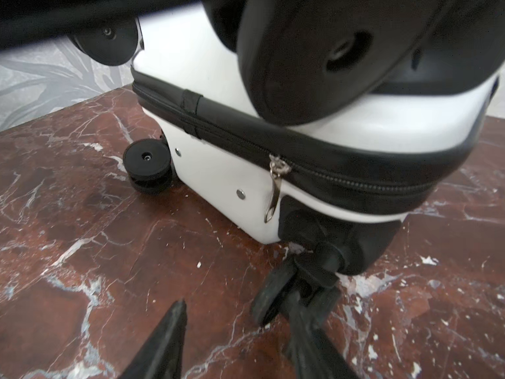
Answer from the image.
Imagine arms parked at each side of the frame. Which arm, left or right, would need to stretch less to reach the black caster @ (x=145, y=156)? left
If the black wheel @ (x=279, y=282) stays put and the black caster is nudged so they touch, which way is the black caster nudged, right or left, as the camera sees it? right
If depth is the z coordinate along the optical axis, pointing away from the lens, is the depth of the black caster lower than that of the black wheel? no
Which wording, farther from or closer to, turns 'the black wheel is ___ the lens than the black caster' into a correct statement? closer to
